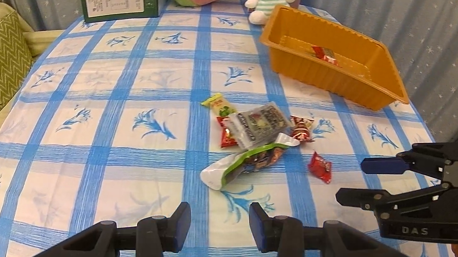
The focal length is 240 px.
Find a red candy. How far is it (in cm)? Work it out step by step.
Location: (321, 168)
Endpoints: (315, 177), (326, 160)
Size in the image = sqrt((326 - 315)^2 + (177 - 160)^2) = 20 px
True size ≈ 2.3 cm
Depth = focal length * true size / size in the image = 240 * 2.3 / 20 = 27.6 cm
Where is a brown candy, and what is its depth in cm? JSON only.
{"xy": [302, 130], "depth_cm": 28.9}
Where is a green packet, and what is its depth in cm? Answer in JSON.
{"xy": [245, 164], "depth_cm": 23.8}
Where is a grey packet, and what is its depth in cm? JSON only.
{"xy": [258, 124], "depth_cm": 26.6}
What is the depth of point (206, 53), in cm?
40.0
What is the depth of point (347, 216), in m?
0.239
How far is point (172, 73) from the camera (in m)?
0.359
